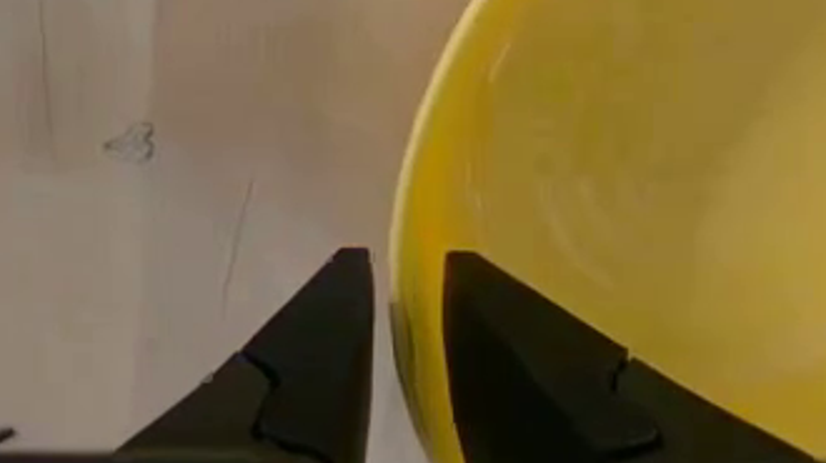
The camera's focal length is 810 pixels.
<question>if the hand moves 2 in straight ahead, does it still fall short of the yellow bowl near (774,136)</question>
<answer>No</answer>
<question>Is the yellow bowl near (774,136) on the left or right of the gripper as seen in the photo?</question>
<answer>Right</answer>
